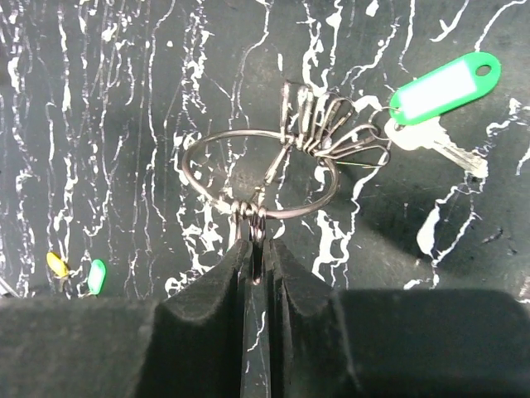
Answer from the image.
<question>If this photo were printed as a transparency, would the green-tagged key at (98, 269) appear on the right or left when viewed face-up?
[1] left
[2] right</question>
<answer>[1] left</answer>
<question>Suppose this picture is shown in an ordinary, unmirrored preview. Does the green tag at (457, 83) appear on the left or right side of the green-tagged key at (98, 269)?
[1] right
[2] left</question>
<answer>[1] right</answer>
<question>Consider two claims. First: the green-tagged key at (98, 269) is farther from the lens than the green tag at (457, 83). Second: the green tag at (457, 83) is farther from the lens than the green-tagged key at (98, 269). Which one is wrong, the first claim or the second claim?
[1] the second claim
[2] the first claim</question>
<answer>[1] the second claim</answer>
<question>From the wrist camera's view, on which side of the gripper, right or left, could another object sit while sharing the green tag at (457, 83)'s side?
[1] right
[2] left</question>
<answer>[1] right</answer>
